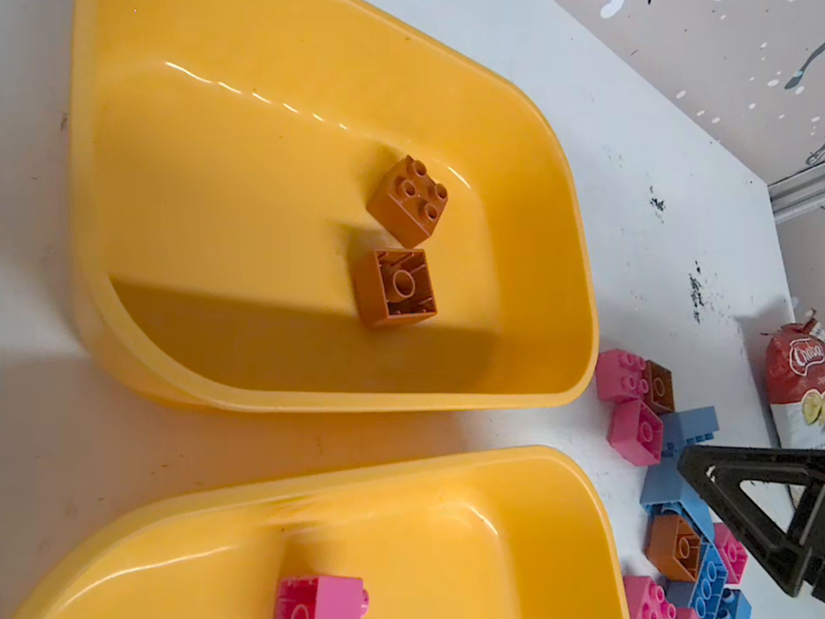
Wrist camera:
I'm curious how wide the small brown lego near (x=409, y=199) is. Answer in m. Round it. Around 0.03 m, I'd say.
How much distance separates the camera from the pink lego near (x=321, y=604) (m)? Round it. Looks like 0.21 m.
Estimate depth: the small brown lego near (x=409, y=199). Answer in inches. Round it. Its depth is about 12 in.
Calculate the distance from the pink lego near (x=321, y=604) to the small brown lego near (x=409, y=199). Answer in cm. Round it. 18 cm or so.
